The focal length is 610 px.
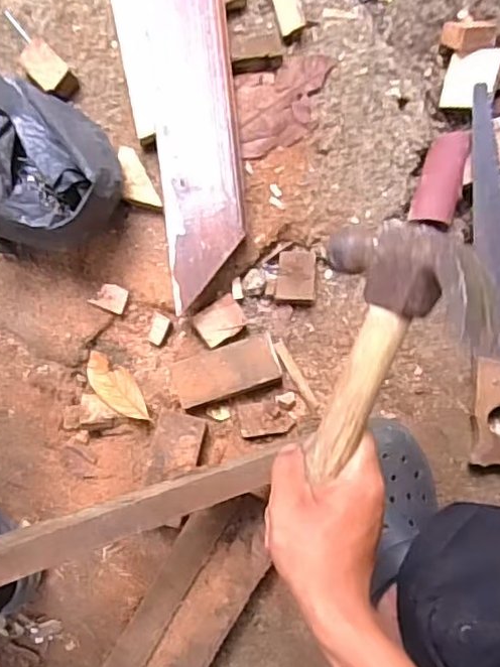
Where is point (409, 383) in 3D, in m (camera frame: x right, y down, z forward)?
(0.175, 0.061, 0.714)

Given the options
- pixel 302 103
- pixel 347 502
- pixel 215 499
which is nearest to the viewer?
pixel 347 502

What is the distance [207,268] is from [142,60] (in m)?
0.242

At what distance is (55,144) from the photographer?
0.679 meters

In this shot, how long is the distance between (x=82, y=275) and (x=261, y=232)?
211mm

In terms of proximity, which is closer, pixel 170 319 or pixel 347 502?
pixel 347 502

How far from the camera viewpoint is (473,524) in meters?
0.564

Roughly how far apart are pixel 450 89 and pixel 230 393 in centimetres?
40.3

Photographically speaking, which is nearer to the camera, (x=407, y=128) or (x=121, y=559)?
(x=121, y=559)

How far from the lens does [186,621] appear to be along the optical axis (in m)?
0.625

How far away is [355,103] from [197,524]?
495 mm

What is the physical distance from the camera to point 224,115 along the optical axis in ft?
2.365

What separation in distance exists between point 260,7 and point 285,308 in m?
0.331

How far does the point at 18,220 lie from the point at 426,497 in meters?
0.496

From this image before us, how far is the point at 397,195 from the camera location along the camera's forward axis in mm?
738

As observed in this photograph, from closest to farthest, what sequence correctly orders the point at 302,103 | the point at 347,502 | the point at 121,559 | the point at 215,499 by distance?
the point at 347,502
the point at 215,499
the point at 121,559
the point at 302,103

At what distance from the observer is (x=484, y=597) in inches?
19.62

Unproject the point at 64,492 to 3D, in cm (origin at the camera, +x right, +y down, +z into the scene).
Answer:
(-22.3, 19.0, 69.0)

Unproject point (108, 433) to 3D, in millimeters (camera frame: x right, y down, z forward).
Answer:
(-171, 121, 711)

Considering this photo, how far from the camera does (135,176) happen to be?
71.6cm

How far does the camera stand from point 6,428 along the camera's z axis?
0.695 metres

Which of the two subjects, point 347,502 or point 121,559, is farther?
point 121,559

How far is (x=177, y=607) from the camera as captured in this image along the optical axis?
2.049 ft
